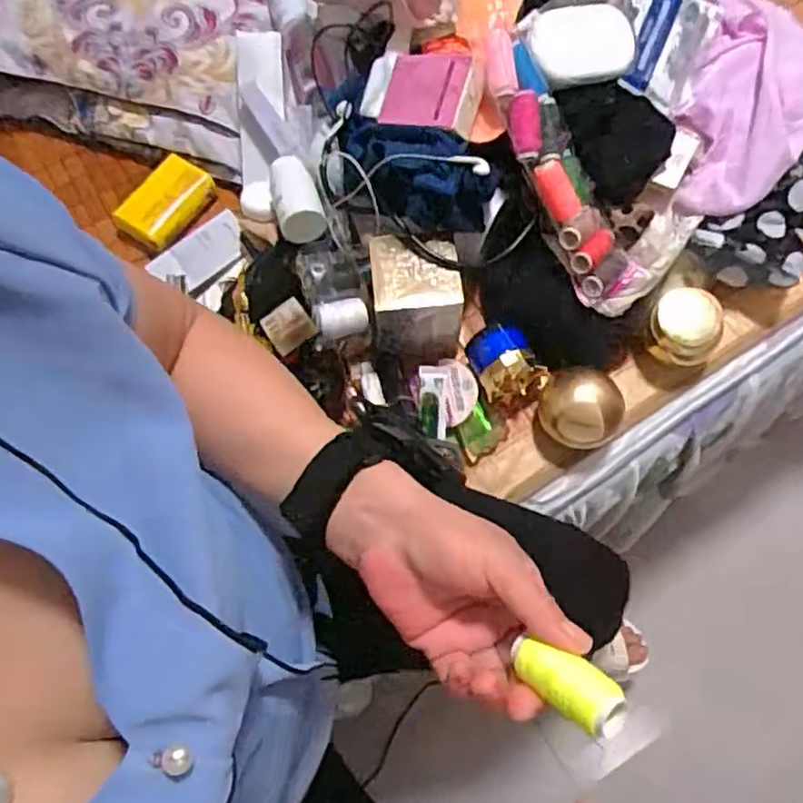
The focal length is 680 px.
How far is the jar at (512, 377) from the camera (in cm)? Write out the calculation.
Endpoints: (480, 331), (529, 405)
Physical span: about 8.5 cm
Span in the image = sqrt((529 - 480)^2 + (405 - 331)^2) = 89 px
Distance from the camera = focal length * physical span / span in the image = 680 * 8.5 / 89 = 64.9 cm
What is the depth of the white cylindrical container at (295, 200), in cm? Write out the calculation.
Endpoints: (281, 156), (310, 242)
Physical span: about 8.7 cm
Span in the image = sqrt((310 - 281)^2 + (242 - 156)^2) = 91 px
Distance from the camera = focal length * physical span / span in the image = 680 * 8.7 / 91 = 65.0 cm
